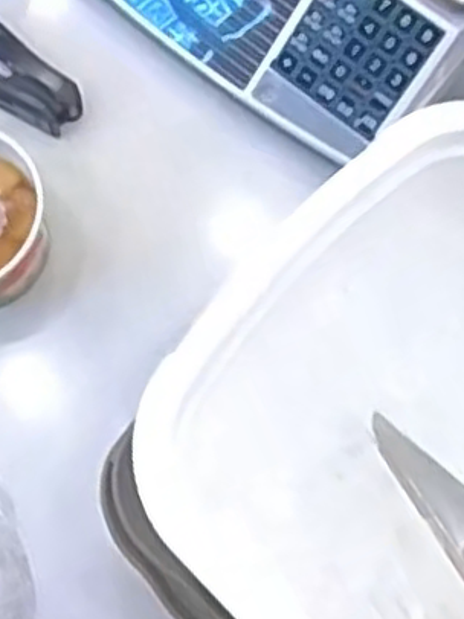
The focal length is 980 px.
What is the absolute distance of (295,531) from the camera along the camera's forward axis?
0.490 m

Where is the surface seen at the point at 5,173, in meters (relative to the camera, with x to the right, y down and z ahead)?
(-0.143, -0.086, 0.608)

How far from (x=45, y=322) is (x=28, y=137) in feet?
0.407

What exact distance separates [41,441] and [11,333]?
0.072 m

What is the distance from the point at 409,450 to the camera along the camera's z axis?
51.9cm

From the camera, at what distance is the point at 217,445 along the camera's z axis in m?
0.479

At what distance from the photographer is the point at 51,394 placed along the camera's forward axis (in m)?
0.627

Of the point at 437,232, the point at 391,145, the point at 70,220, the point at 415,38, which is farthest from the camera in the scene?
the point at 70,220

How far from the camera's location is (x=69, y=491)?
613 millimetres

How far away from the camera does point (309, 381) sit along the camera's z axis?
0.515 metres

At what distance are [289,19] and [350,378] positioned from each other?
23.2cm

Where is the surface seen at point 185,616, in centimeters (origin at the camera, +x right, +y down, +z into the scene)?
(-2.4, 15.6, 52.1)

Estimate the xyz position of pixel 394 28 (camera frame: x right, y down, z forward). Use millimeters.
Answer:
(98, -168, 572)

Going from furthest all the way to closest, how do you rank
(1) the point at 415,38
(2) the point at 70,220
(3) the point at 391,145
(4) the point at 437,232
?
(2) the point at 70,220, (1) the point at 415,38, (4) the point at 437,232, (3) the point at 391,145

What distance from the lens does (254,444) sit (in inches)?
19.40

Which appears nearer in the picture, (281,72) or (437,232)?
(437,232)

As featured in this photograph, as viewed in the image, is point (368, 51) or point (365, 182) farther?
point (368, 51)

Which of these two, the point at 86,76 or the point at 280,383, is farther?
the point at 86,76

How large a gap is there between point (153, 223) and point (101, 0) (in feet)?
0.544

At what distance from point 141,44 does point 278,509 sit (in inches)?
13.60

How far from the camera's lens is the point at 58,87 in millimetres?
635

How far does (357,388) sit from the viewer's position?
1.721 ft

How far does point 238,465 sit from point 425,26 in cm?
27.7
